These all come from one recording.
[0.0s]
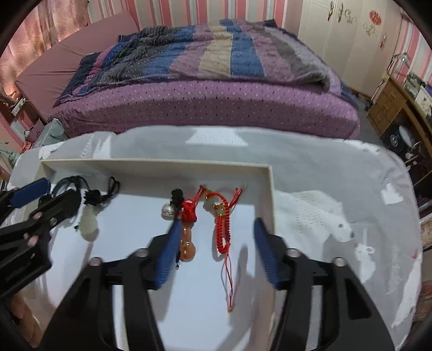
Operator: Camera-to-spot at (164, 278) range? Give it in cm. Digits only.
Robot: 7.0
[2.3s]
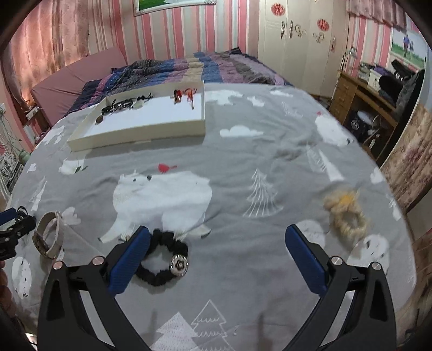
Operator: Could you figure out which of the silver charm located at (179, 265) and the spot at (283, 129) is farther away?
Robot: spot at (283, 129)
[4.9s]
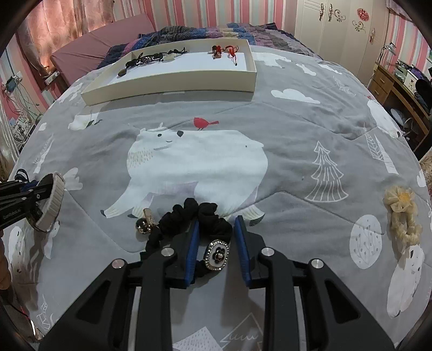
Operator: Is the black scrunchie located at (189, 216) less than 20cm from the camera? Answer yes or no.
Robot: Yes
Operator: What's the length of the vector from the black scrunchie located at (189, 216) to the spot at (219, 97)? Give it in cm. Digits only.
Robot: 17.0
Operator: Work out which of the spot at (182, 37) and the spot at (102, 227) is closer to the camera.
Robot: spot at (102, 227)
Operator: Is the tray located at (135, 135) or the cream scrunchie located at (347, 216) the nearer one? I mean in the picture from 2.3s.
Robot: cream scrunchie
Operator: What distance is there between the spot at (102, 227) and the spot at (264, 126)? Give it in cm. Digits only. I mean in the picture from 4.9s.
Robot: 20.1
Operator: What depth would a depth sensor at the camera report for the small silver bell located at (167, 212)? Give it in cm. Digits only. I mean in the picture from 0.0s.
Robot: 15.0
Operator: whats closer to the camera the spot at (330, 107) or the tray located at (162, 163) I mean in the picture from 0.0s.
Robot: tray located at (162, 163)
